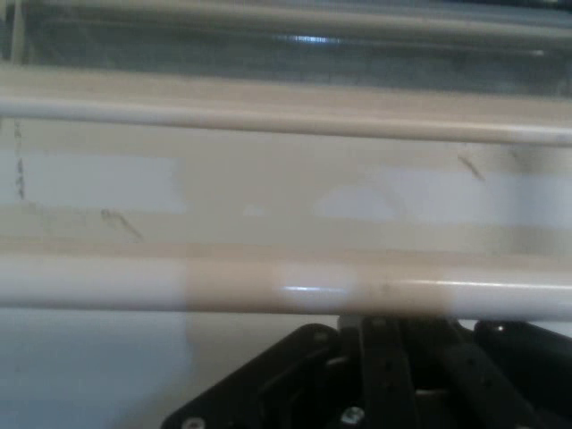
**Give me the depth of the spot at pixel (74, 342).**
10.4 inches.

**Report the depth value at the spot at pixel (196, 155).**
13.7 inches.

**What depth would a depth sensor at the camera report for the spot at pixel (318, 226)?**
13.0 inches.

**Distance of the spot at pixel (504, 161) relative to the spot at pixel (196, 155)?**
8.0 inches.

